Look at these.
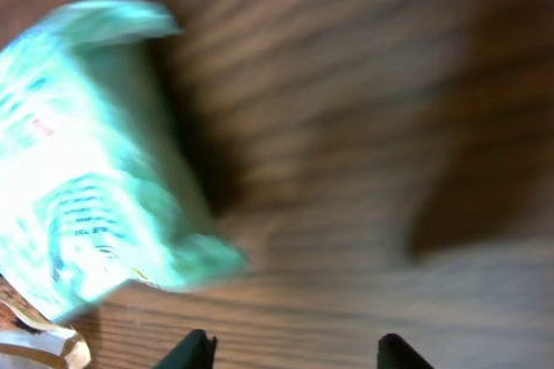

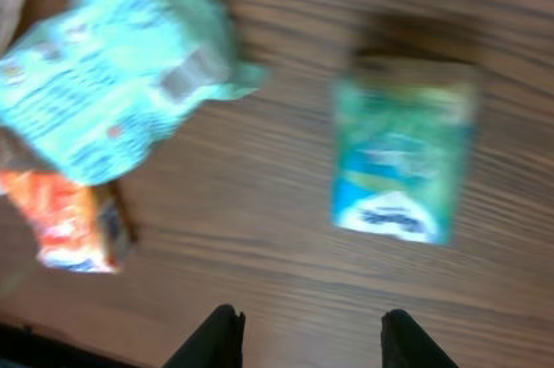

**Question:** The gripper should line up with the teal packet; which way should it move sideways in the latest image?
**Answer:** Right

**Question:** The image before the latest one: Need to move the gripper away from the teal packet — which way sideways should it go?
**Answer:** Right

